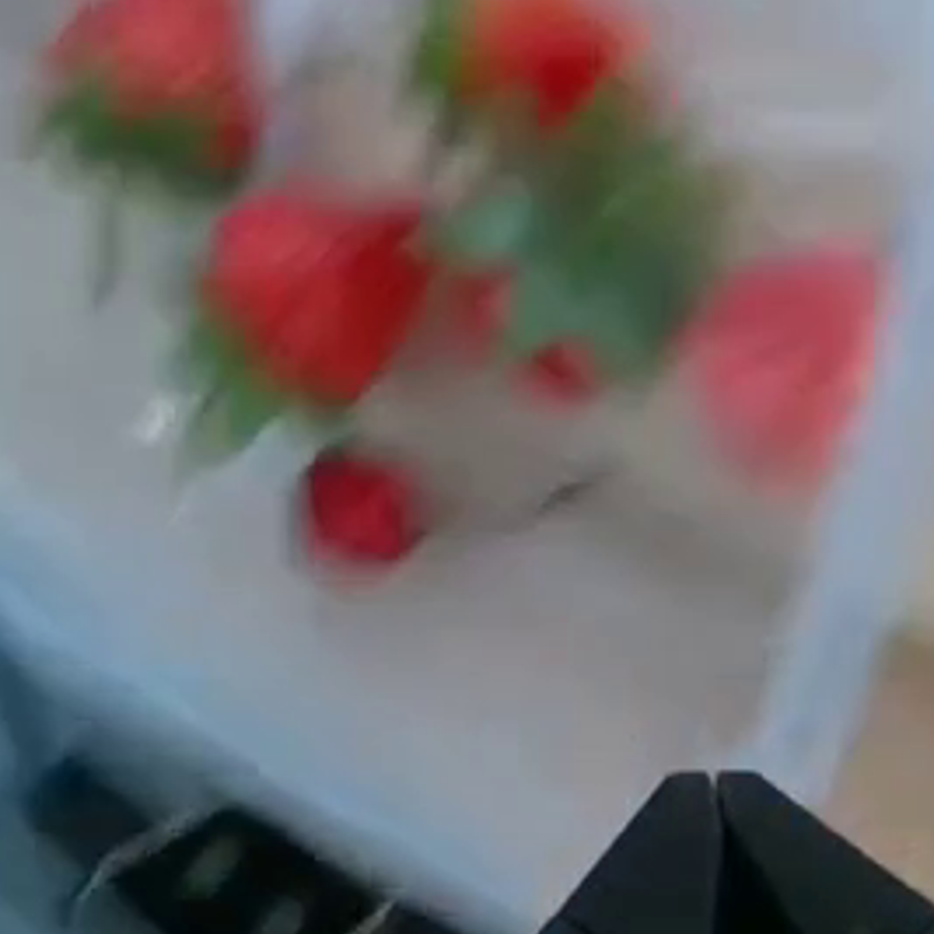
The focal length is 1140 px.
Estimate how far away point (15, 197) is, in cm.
24.0
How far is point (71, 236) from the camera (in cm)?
23.5
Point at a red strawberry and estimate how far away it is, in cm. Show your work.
Pixel: (358, 498)
Edges: (302, 508), (421, 508)
Size in pixels = 421 − 302 = 119 px
Real size ≈ 2.2 cm
Depth = focal length × real size / size in pixels = 1140 × 2.2 / 119 = 21.1 cm
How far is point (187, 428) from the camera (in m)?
0.23
